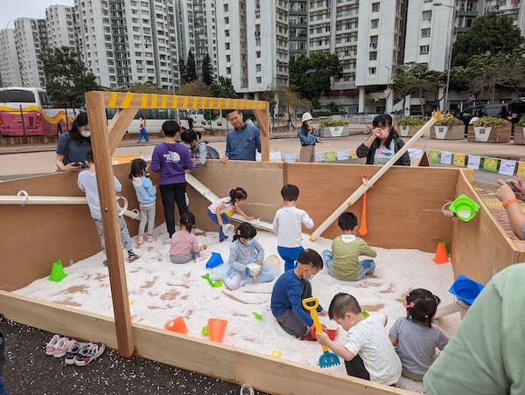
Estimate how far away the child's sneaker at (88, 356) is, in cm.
265.4
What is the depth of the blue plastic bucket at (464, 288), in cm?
229.7
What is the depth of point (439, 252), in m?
4.16
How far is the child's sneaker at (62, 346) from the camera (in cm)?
272.5
